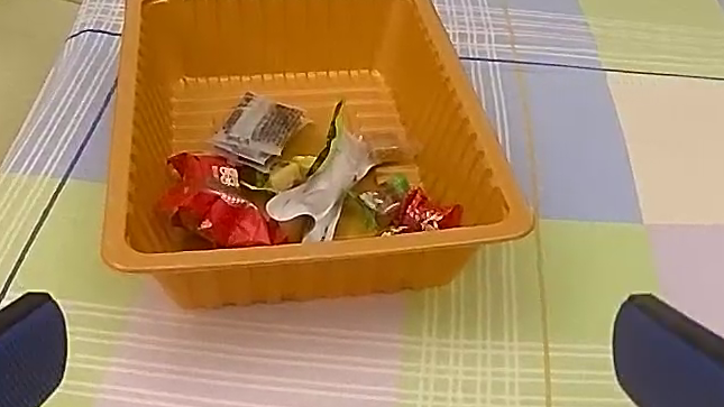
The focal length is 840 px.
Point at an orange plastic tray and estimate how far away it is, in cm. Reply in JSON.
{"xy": [372, 48], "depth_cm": 62.3}
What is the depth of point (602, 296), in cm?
45.7
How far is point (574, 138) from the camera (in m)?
0.576
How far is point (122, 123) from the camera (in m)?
0.464
